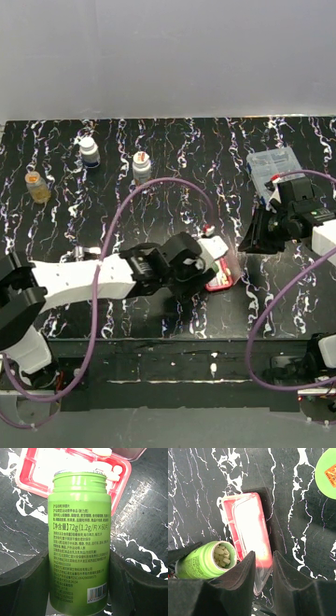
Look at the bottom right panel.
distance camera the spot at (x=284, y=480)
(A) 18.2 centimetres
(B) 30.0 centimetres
A
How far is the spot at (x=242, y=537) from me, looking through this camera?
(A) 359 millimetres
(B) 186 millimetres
B
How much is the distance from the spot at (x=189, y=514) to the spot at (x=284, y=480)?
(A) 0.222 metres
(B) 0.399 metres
A
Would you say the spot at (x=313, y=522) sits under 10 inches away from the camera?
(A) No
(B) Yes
B
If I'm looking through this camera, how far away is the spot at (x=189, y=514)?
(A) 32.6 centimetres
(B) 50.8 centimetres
A
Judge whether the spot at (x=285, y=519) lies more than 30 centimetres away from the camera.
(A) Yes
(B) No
B
